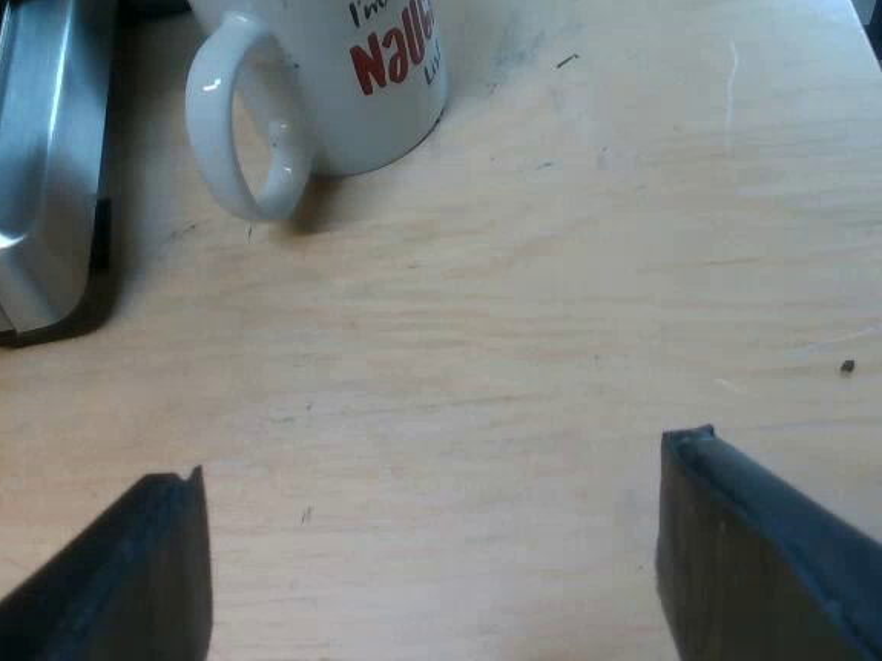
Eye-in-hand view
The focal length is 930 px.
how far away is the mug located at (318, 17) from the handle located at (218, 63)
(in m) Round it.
0.03 meters

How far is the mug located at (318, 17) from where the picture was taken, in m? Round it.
0.30 meters

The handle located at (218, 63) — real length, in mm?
67 millimeters

